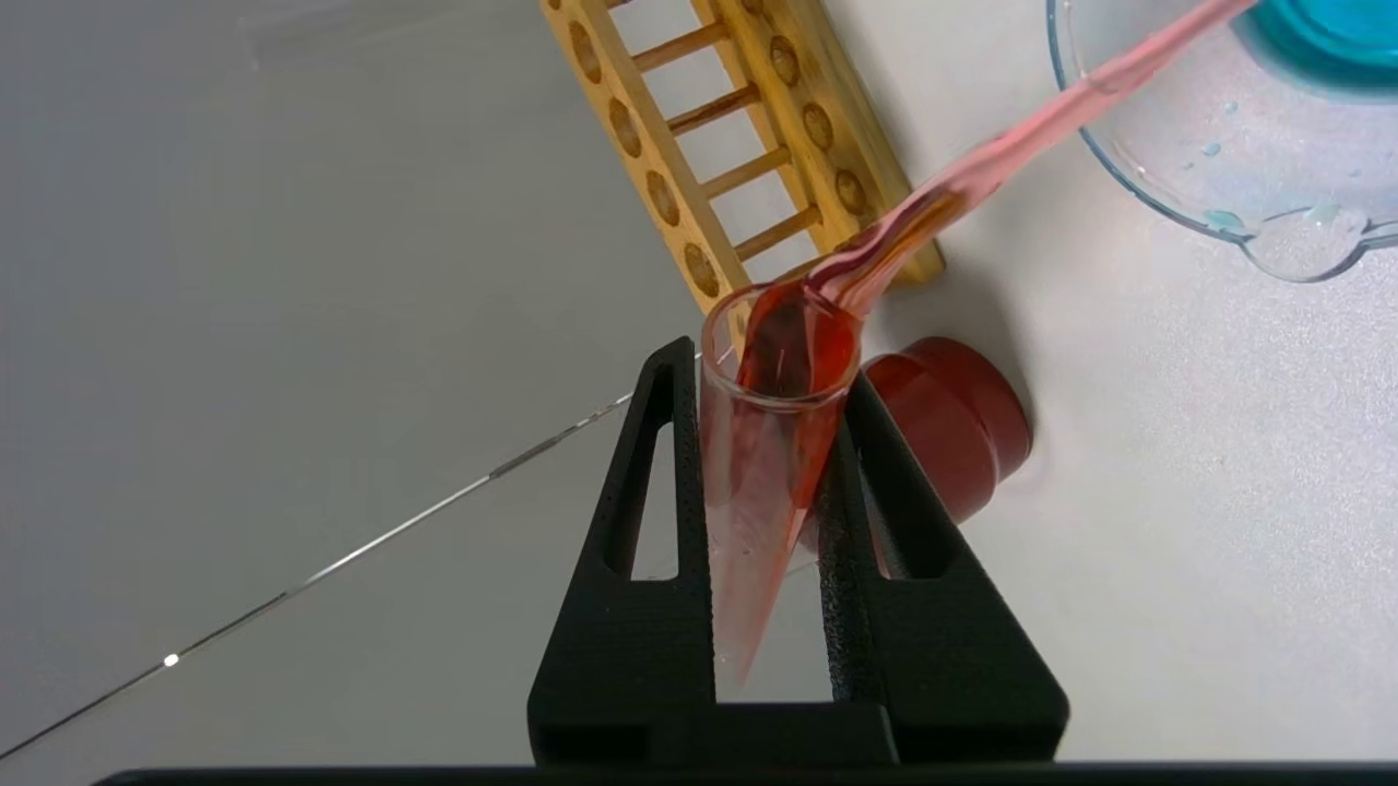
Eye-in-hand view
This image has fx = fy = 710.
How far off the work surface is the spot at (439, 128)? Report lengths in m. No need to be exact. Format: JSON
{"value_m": 0.12}
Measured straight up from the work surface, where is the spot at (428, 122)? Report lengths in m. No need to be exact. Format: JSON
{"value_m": 0.12}
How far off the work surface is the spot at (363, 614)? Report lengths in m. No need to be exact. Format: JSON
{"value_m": 0.30}
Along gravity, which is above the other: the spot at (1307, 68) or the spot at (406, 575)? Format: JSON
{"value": "spot at (406, 575)"}
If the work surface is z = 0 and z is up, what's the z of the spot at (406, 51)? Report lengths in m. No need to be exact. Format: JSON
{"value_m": 0.12}
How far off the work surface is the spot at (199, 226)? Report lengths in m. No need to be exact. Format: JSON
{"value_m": 0.27}
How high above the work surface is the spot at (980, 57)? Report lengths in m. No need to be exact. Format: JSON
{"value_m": 0.00}
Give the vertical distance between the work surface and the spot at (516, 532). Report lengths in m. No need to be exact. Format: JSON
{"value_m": 0.20}
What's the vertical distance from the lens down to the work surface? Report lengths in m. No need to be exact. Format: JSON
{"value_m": 0.18}
